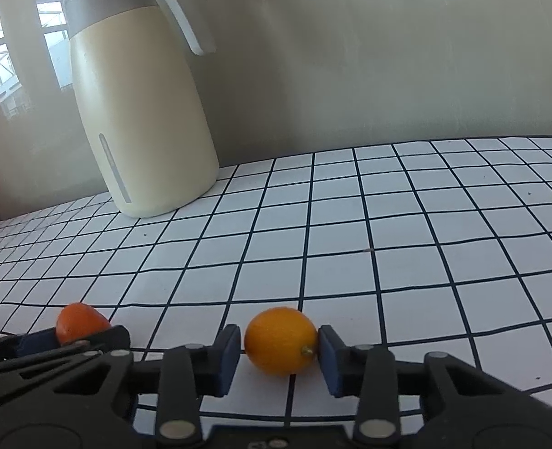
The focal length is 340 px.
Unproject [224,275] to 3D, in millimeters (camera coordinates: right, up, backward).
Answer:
(-37, -37, -243)

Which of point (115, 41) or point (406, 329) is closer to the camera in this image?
point (406, 329)

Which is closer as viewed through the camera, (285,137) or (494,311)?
(494,311)

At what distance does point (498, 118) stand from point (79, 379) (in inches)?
19.14

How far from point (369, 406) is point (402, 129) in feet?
1.309

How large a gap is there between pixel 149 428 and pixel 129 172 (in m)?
0.253

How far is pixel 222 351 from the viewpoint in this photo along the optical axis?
0.335ft

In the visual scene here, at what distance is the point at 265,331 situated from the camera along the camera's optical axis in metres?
0.134

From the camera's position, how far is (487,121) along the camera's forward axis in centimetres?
36.9

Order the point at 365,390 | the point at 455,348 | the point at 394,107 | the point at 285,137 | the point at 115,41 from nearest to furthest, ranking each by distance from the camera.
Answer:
the point at 365,390 < the point at 455,348 < the point at 115,41 < the point at 394,107 < the point at 285,137

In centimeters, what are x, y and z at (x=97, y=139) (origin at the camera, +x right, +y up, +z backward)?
(-18.3, 9.1, -31.0)

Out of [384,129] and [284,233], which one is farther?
[384,129]

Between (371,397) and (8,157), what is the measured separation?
2.350ft

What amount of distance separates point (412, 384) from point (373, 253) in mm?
151

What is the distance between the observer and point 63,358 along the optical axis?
4.49 inches

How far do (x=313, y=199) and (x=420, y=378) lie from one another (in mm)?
238

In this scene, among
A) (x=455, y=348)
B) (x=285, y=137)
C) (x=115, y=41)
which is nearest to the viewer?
(x=455, y=348)

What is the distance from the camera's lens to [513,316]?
0.151m

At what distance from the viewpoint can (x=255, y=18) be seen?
35.7cm

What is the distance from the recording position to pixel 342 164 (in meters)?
0.360

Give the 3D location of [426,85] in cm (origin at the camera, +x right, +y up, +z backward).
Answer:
(18.3, 17.3, -36.5)

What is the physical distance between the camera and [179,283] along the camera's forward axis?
0.246 m

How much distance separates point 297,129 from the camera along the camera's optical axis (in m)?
0.423
